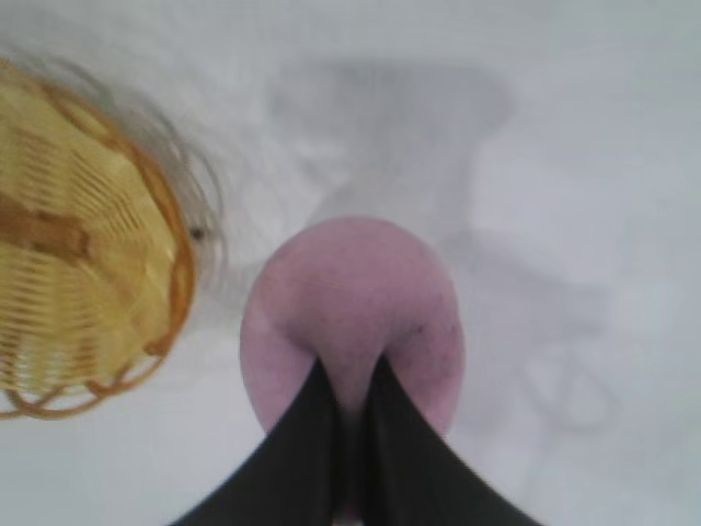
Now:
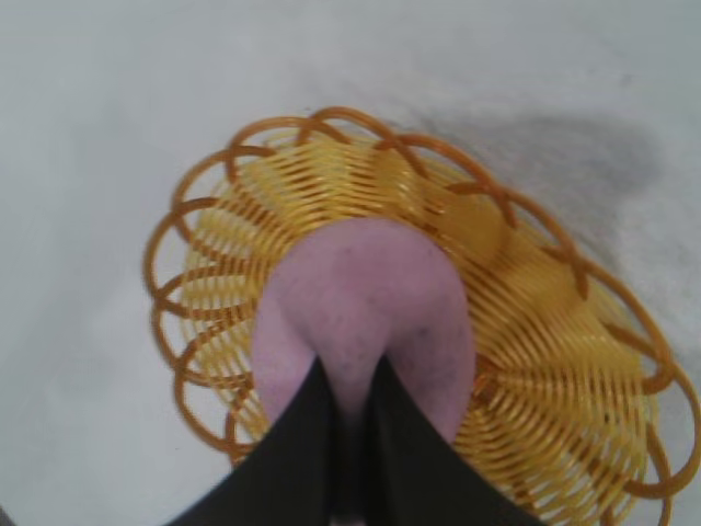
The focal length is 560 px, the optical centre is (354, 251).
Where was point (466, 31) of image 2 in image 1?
out of view
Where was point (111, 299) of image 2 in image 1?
out of view
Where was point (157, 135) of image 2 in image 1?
out of view
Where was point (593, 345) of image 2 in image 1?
[115, 169]
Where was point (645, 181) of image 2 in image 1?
[150, 32]
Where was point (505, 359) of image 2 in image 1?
[82, 213]
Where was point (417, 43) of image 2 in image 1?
out of view
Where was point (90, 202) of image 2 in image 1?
out of view
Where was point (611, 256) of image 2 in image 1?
[148, 103]
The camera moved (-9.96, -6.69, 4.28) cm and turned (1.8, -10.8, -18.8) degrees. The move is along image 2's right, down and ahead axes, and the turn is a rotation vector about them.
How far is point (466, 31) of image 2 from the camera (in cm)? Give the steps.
Same point in image 1: out of view, so can't triangulate
Depth by eye ≈ 19.9 cm
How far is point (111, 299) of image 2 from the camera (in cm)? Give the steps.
Same point in image 1: out of view, so can't triangulate
Depth by eye ≈ 25.0 cm
